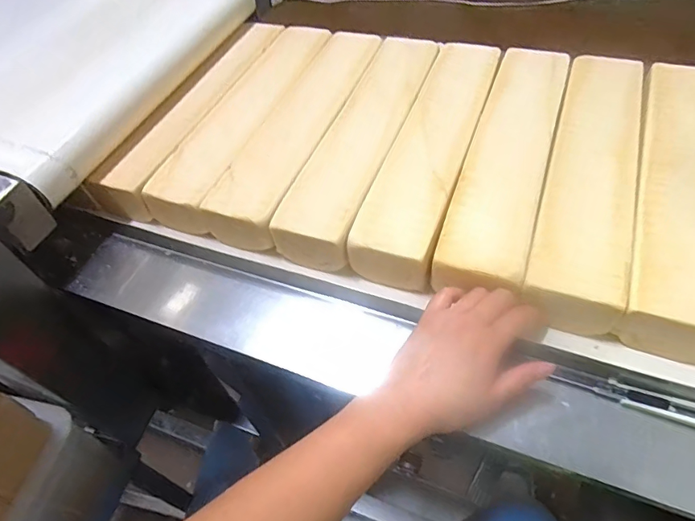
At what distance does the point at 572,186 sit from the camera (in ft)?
1.444

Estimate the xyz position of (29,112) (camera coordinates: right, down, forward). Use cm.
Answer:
(-46.3, -21.6, 68.5)

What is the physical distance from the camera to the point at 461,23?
237.3 centimetres

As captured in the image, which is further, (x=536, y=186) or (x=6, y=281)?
(x=6, y=281)

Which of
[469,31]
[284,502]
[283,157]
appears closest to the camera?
[284,502]

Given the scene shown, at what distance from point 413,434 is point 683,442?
19.5 cm

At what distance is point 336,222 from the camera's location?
0.437 m

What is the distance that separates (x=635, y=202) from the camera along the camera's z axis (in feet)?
1.374

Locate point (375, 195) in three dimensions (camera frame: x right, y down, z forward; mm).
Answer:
(27, -62, 454)

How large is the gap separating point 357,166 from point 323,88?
156 mm

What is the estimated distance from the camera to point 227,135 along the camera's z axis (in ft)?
1.756

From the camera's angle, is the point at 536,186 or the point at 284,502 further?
the point at 536,186

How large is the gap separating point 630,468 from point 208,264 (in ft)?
1.324

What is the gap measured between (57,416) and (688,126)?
727 mm

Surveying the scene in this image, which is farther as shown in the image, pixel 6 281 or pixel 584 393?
pixel 6 281

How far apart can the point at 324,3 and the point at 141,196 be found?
7.593ft

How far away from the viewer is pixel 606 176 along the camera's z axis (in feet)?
1.447

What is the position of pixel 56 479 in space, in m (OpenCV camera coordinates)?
(-0.310, 0.233, 0.502)

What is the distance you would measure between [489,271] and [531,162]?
0.466 feet

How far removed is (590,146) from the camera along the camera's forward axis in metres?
0.470

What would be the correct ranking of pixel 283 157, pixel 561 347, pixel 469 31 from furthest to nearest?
pixel 469 31 → pixel 283 157 → pixel 561 347

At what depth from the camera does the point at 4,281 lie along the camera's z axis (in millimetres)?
565

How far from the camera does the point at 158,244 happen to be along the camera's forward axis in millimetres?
507
